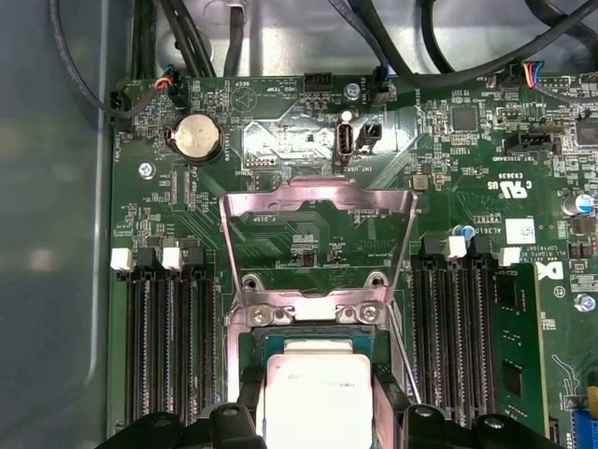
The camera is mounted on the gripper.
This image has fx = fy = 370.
### With the gripper fingers opening to 0.03m, is the chip at pixel (x=463, y=116) narrow enough to fit between them?
yes

### Should the green motherboard at pixel (x=495, y=156) be slid right or left to be centred horizontally, assuming the camera doesn't move?
left

